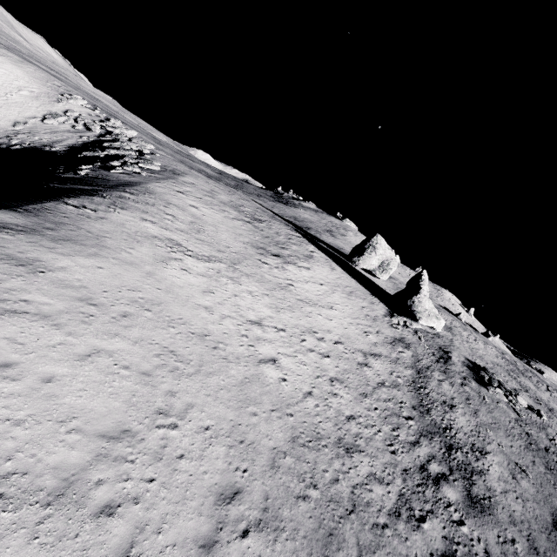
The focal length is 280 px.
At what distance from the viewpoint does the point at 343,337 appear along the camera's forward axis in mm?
24188

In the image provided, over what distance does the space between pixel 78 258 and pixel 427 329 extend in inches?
1434

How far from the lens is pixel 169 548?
7.25m

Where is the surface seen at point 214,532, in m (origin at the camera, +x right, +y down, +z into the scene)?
(-1.88, 7.46, 8.19)

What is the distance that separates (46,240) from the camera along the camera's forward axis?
1314cm

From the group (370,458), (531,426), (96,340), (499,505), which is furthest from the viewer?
(531,426)

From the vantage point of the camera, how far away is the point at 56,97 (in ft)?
149

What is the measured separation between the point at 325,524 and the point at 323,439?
3.77 metres

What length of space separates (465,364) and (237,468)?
30405 mm

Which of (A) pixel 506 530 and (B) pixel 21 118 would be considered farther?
(B) pixel 21 118

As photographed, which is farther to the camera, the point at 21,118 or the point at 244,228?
the point at 21,118

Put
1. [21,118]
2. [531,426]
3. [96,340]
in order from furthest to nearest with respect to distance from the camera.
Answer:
[21,118]
[531,426]
[96,340]

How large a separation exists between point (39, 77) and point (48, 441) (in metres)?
67.6

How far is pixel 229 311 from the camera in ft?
58.9

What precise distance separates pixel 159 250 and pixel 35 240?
6488 millimetres

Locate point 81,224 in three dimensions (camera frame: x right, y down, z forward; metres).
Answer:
(-11.11, -3.07, 15.70)

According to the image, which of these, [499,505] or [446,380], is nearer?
[499,505]

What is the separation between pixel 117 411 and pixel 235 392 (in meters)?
5.28

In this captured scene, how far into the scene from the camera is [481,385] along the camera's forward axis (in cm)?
2805

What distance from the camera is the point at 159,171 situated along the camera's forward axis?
3309 centimetres

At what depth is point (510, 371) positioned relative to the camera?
122ft

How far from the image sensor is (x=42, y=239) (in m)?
13.0

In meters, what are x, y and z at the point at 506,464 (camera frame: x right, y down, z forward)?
(16.16, 13.15, 19.70)
